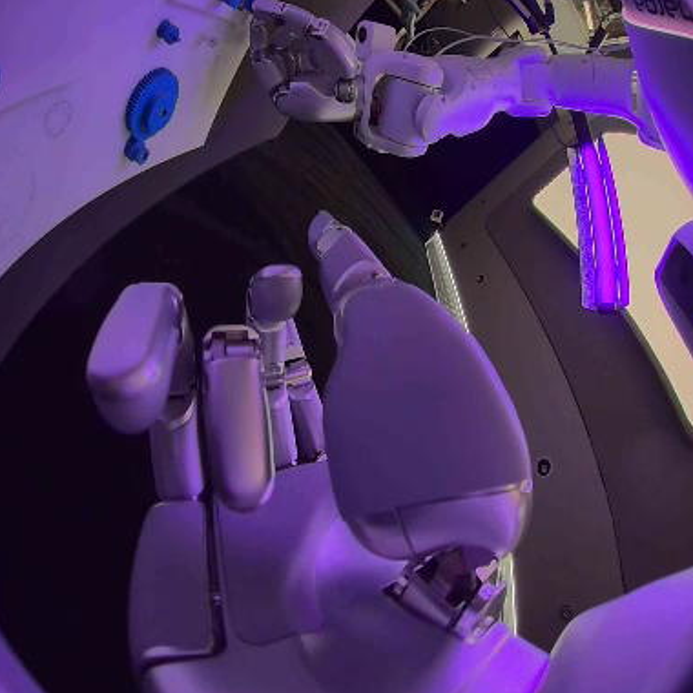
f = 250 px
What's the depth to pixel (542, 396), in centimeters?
128.7cm
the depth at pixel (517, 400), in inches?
54.4in
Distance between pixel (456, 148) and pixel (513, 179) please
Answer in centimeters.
71.0cm
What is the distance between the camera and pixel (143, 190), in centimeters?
23.1cm
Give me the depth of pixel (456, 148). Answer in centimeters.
231.3cm
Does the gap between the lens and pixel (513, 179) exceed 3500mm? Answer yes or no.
no
